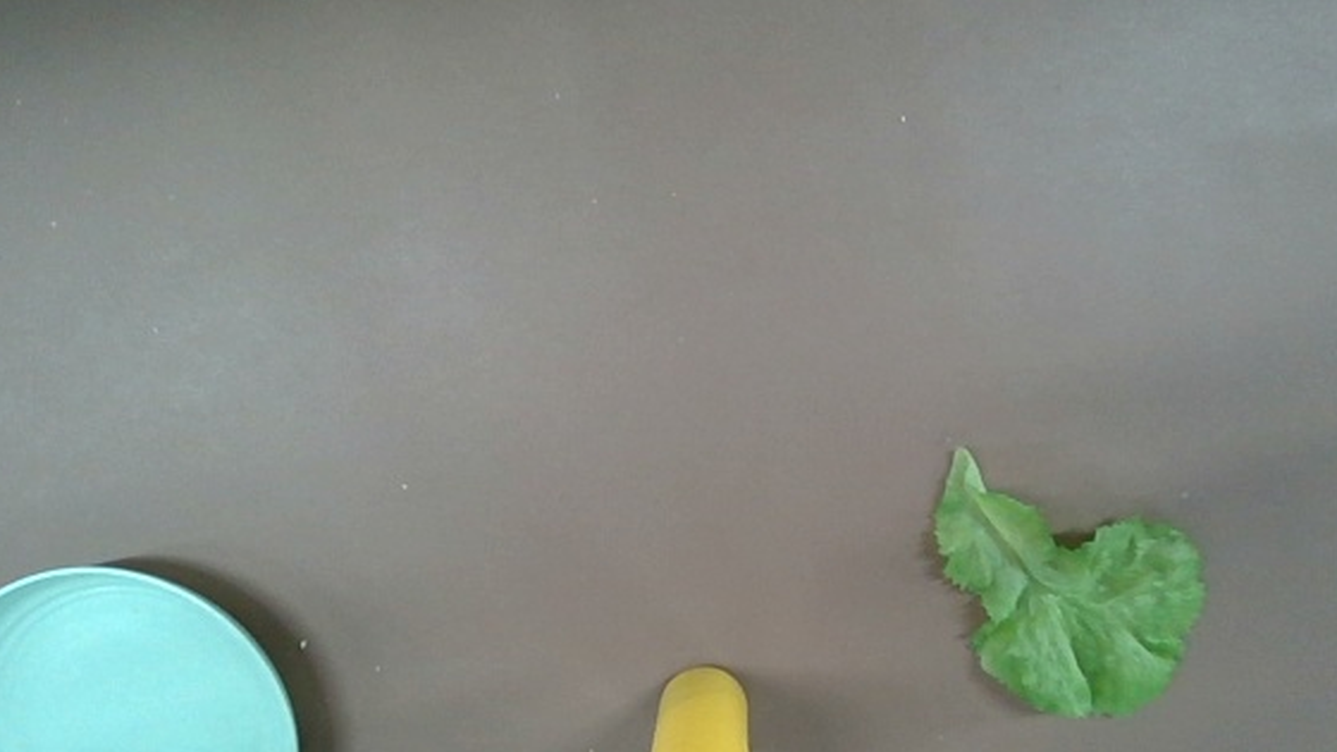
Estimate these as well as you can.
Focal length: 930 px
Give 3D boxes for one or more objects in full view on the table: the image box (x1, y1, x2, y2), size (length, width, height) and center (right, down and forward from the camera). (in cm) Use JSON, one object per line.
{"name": "green lettuce leaf", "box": [936, 449, 1206, 716], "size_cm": [14.9, 10.9, 2.2], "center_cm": [20.4, 11.6, 46.7]}

